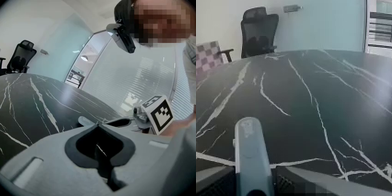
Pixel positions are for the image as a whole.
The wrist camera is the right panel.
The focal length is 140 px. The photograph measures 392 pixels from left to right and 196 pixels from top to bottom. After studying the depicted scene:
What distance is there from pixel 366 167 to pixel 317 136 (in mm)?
60

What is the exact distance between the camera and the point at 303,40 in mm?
1667

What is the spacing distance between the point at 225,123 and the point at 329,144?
13.6cm

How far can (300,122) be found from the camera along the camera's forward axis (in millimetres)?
180

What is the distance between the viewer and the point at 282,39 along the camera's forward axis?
1707 mm

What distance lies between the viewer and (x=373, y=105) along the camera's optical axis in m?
0.212

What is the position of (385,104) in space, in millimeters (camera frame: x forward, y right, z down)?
(213, 145, 10)

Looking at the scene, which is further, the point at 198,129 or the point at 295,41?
the point at 295,41

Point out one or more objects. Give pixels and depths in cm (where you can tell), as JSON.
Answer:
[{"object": "black office chair", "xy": [260, 30], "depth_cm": 160.9}, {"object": "blue utility knife", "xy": [249, 161]}]

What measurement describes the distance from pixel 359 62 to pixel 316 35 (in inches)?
53.21

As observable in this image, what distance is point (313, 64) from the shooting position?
1.327 ft

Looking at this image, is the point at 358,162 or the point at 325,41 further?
the point at 325,41

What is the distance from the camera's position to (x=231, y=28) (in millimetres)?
1760

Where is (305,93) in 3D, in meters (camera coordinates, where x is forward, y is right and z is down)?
(0.251, 0.021, -0.008)

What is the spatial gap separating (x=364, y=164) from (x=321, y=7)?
173.1 cm

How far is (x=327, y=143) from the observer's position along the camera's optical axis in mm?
149

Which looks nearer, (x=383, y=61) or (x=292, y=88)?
(x=292, y=88)

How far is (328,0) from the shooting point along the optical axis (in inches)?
55.33
